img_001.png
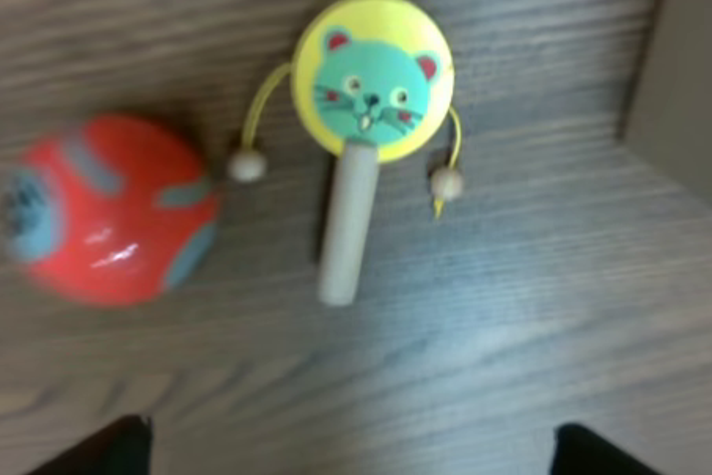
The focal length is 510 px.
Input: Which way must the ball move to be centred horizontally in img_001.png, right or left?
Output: Right.
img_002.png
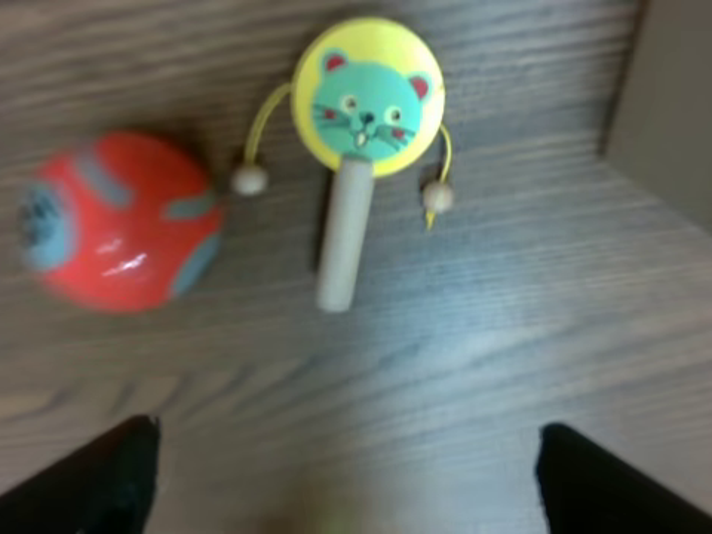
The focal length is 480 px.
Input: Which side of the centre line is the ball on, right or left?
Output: Left.
